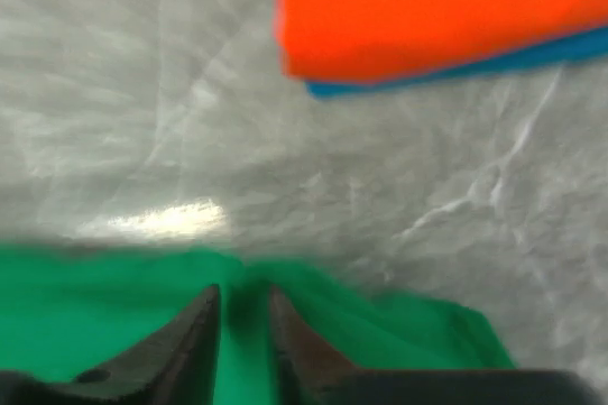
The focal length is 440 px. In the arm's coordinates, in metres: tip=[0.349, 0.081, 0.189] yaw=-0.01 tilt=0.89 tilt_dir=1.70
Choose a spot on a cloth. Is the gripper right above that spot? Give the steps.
Cloth: pixel (45, 313)
Going straight down, the gripper lands at: (296, 268)
Gap right in the image ≈ -0.196 m
Gap up in the image ≈ -0.037 m
Image right, in the arm's axes = (cos(yaw), sin(yaw)) = (cos(-0.01), sin(-0.01)) = (1.000, -0.010)
Image up, in the arm's axes = (-sin(yaw), cos(yaw)) = (0.010, 1.000)
Move = gap right · image right + gap up · image up = -0.196 · (1.000, -0.010) + (-0.037) · (0.010, 1.000) = (-0.196, -0.035) m
New position = tip + move = (0.349, 0.081) + (-0.196, -0.035) = (0.153, 0.046) m
Distance to move = √((-0.196)² + (-0.035)²) = 0.199 m
Lined up (within 0.02 m)? 0.199 ≥ 0.02, so no
